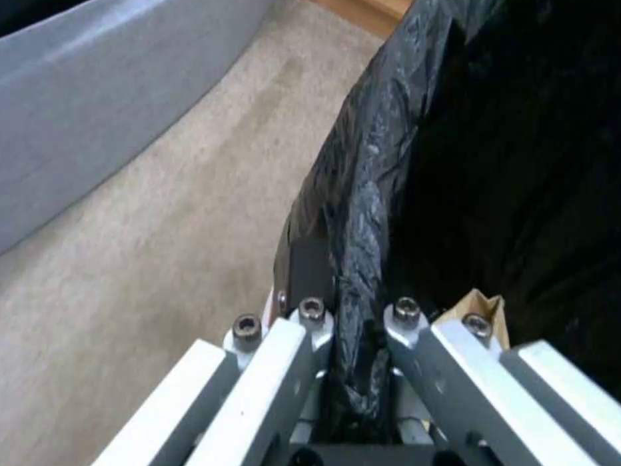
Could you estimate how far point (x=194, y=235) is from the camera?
The depth is 50.1 centimetres.
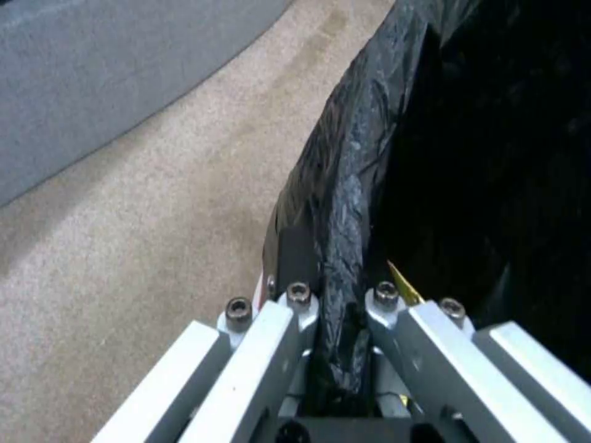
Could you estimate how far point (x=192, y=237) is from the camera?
The depth is 43.9 centimetres.
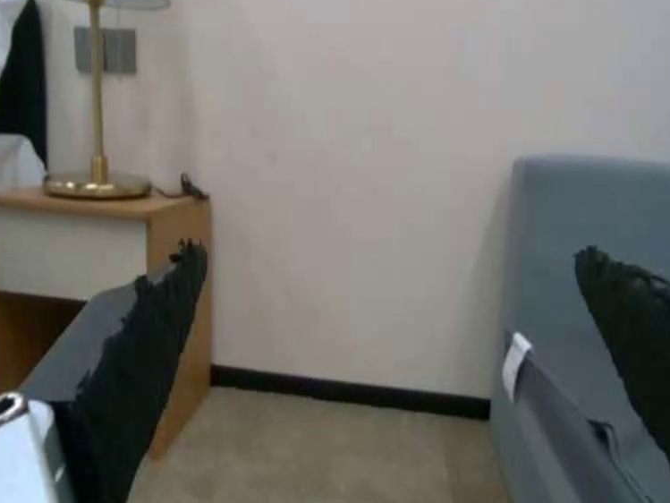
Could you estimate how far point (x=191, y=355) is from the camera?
The depth is 117.2 centimetres.
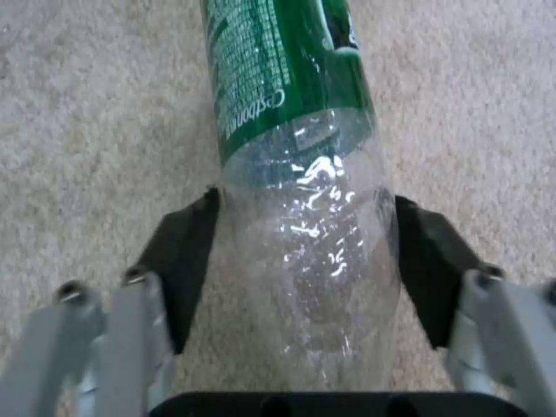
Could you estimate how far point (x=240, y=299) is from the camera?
The depth is 12.0 centimetres.
